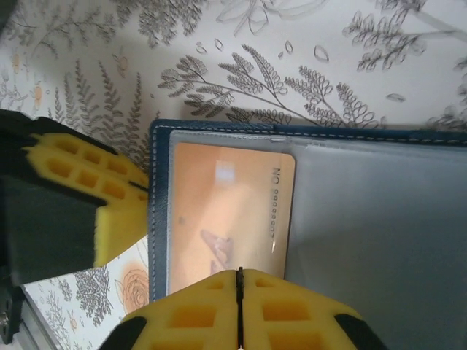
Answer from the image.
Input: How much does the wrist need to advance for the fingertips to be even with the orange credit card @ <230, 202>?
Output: roughly 0.027 m
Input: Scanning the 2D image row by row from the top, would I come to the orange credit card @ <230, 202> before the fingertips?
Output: yes
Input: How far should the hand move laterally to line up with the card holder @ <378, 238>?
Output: right: 0.044 m
